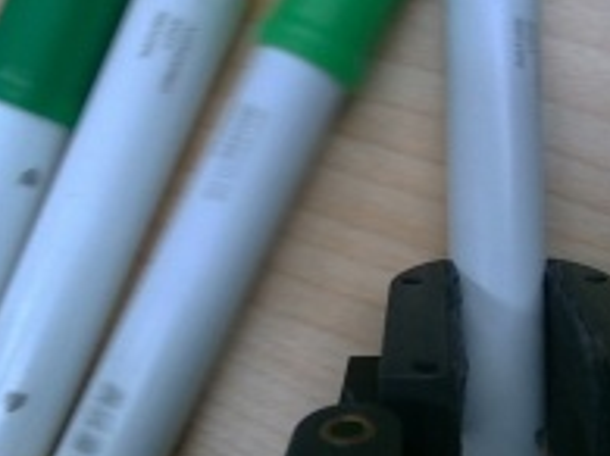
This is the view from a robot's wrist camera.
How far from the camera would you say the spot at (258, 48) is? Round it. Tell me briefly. Its depth is about 11 centimeters.
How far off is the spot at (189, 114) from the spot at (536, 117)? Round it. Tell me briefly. My estimate is 6 centimeters.
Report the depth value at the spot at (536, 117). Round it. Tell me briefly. Somewhere near 8 centimeters.
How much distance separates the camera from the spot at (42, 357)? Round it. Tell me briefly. Estimated at 11 centimeters.
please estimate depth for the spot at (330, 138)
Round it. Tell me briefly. The camera is 12 centimeters from the spot at (330, 138).
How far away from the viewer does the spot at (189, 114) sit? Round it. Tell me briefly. Around 11 centimeters.
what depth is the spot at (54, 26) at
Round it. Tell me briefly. 11 centimeters from the camera.
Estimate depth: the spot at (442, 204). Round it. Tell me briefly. Depth: 11 centimeters.
